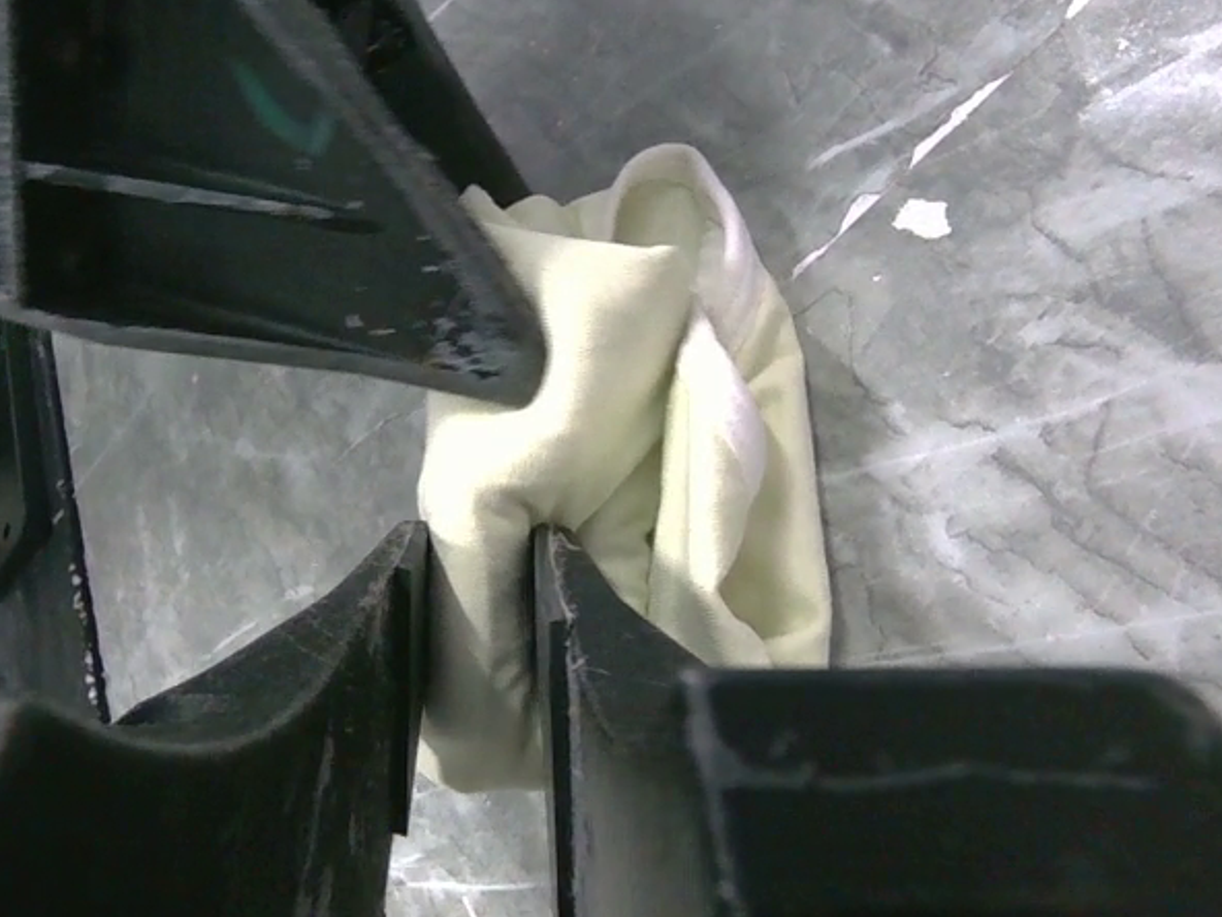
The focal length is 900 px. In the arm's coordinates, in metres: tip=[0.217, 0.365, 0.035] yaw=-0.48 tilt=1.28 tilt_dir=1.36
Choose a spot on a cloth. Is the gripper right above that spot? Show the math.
Cloth: at (651, 457)
Going straight down, the gripper lands at: (489, 546)
Error right in the picture: about 0.027 m
Error up in the picture: about 0.012 m
Picture right, in the arm's axes = (cos(yaw), sin(yaw)) = (cos(-0.48), sin(-0.48)) = (0.887, -0.462)
Picture up, in the arm's axes = (-sin(yaw), cos(yaw)) = (0.462, 0.887)
Move = error right * picture right + error up * picture up = 0.027 * (0.887, -0.462) + 0.012 * (0.462, 0.887) = (0.029, -0.002) m
Target = tip + move = (0.217, 0.365) + (0.029, -0.002) = (0.246, 0.363) m
Length of the move = sqrt(0.029^2 + (-0.002)^2) = 0.029 m
Lined up (within 0.02 m)? 0.029 >= 0.02, so no
